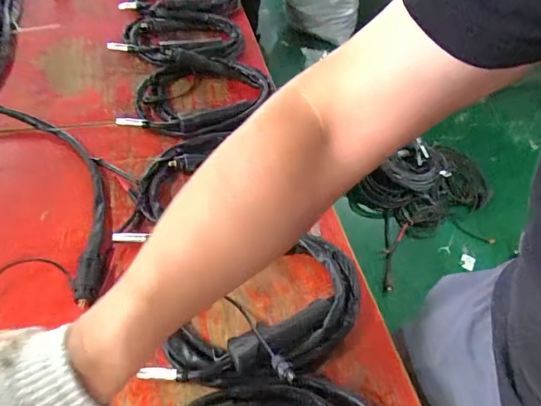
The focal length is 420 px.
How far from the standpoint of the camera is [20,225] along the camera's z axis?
0.679 m

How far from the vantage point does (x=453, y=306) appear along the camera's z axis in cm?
57.9

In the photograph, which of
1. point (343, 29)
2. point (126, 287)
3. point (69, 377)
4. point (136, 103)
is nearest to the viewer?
point (69, 377)

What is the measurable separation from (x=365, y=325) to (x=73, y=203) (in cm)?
50.9

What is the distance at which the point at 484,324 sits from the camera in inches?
20.01

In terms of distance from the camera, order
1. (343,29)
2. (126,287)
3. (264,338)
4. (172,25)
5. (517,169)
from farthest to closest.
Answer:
(343,29) → (517,169) → (172,25) → (264,338) → (126,287)

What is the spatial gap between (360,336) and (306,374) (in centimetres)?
10.1

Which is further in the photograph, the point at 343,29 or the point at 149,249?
the point at 343,29

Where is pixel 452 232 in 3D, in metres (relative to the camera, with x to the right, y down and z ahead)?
(0.708, 0.113, 1.649)

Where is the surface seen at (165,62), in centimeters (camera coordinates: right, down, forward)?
(-23.9, -31.9, 93.8)

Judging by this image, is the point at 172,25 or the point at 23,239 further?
the point at 172,25

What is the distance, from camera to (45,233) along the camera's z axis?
672 mm

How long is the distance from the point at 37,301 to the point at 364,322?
0.491 meters

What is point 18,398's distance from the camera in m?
0.248

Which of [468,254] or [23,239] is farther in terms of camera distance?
[468,254]

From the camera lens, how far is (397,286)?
1.595 m

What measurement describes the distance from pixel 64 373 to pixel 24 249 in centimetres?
46.5

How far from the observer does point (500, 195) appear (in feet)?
5.339

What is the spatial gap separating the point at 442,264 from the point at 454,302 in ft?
3.729

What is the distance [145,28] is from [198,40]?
0.455 feet

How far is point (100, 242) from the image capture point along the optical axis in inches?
25.55

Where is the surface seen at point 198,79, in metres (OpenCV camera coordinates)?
(-0.160, -0.273, 0.916)

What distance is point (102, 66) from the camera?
96.4cm
